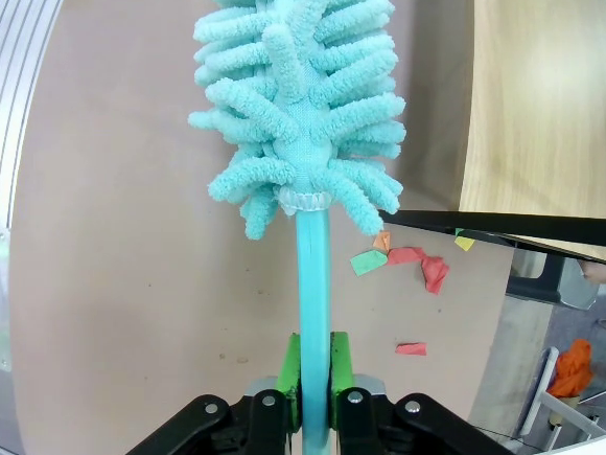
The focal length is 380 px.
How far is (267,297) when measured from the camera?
38.3 cm

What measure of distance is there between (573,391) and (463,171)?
197.9cm

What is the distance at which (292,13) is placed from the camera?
9.5 cm

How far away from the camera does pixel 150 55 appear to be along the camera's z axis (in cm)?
34.8

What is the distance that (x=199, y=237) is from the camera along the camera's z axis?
1.207ft

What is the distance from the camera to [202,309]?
14.66 inches

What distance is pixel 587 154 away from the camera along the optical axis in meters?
0.257

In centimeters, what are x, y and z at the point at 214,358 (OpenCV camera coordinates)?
(-9.4, 13.9, 37.7)

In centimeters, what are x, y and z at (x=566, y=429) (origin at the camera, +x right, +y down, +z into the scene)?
(153.3, 112.9, 155.9)

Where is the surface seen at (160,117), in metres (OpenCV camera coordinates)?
(-0.144, -0.113, 0.355)

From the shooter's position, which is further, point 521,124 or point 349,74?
point 521,124

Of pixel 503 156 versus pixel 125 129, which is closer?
pixel 503 156

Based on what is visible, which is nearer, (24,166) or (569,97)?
(569,97)

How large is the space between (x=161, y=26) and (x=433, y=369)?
50.4 cm

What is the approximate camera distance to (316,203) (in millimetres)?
107

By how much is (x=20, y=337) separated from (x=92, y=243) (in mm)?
157

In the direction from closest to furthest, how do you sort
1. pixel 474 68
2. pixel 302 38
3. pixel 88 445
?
pixel 302 38 < pixel 474 68 < pixel 88 445

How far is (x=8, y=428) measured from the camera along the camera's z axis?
1100 mm

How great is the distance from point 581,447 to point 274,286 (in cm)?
69.8

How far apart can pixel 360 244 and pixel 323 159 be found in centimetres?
29.6

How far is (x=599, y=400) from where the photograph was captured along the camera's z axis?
1580 millimetres

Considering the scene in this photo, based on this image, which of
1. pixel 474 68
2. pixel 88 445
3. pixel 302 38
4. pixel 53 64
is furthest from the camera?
pixel 88 445

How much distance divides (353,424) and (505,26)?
11.56 inches
